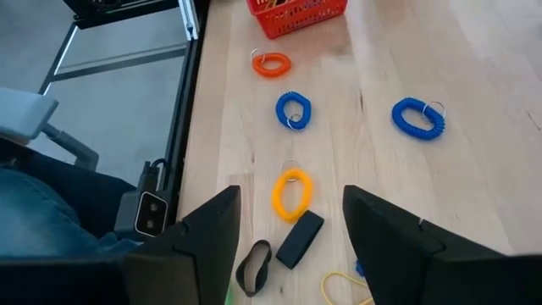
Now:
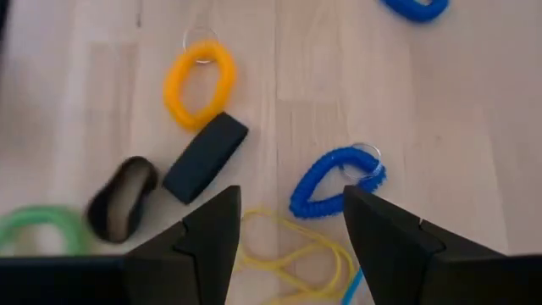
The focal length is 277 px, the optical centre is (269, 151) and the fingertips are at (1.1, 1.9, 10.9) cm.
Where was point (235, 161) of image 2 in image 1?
[318, 241]
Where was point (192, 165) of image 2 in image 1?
[293, 244]
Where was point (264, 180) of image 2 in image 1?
[337, 252]
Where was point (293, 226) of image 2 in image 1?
[360, 283]
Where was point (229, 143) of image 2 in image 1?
[313, 229]
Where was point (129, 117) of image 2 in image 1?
[253, 216]
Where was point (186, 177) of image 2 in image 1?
[290, 251]
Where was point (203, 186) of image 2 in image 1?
[300, 257]
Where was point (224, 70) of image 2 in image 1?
[305, 184]
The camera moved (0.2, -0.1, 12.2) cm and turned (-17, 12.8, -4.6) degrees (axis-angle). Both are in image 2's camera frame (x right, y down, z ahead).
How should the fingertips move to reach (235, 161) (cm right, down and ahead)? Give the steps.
In image 1: (318, 241)
Lens distortion: small
Without the rotation = (318, 241) rotated by (17, -12.8, 4.6) degrees = (251, 156)
Parallax in x = 251 - 235 = 16 px
Pixels from centre = 251 - 269 = -18 px
Depth = (focal length · move right - pixels from centre · move ahead) / parallax = (277 · 0.2 - (-18) · 12.2) / 16 = (55.4 - (-219.6)) / 16 = 275 / 16 = 17.2 cm
Right of the camera = (x - centre x) · depth / focal length = (235 - 269) · 17.2 / 277 = -2.1 cm
Down from the camera = (y - centre y) · depth / focal length = (161 - 151) · 17.2 / 277 = 0.6 cm
From the fingertips = (right, down, depth) - fingertips = (-2.1, 0.6, 17.2) - (1.1, 1.9, 10.9) = (-3.2, -1.3, 6.3) cm
Between the fingers? no
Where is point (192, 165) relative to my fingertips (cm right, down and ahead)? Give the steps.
In image 1: (293, 244)
Lens distortion: small
Without the rotation = (293, 244) rotated by (17, -12.8, 4.6) degrees = (227, 158)
Parallax in x = 227 - 192 = 35 px
Pixels from centre = 227 - 269 = -42 px
Depth = (focal length · move right - pixels from centre · move ahead) / parallax = (277 · 0.2 - (-42) · 12.2) / 35 = (55.4 - (-512.4)) / 35 = 567.8 / 35 = 16.2 cm
Right of the camera = (x - centre x) · depth / focal length = (192 - 269) · 16.2 / 277 = -4.5 cm
Down from the camera = (y - centre y) · depth / focal length = (165 - 151) · 16.2 / 277 = 0.8 cm
From the fingertips = (right, down, depth) - fingertips = (-4.5, 0.8, 16.2) - (1.1, 1.9, 10.9) = (-5.6, -1.1, 5.3) cm
Between the fingers? no
